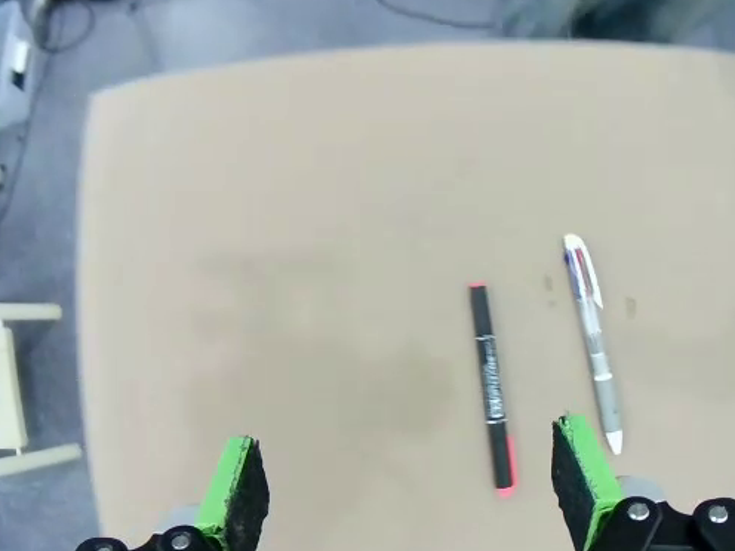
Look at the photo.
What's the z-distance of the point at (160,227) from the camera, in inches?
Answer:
13.5
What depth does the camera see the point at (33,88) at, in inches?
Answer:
53.5
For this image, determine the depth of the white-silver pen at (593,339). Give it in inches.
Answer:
12.1
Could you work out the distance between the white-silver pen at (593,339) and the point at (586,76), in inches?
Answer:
7.1
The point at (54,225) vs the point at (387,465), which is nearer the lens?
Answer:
point at (387,465)
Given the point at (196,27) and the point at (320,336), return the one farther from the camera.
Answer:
point at (196,27)
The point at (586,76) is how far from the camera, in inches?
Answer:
13.2
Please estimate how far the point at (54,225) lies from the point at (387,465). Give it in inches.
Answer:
53.0
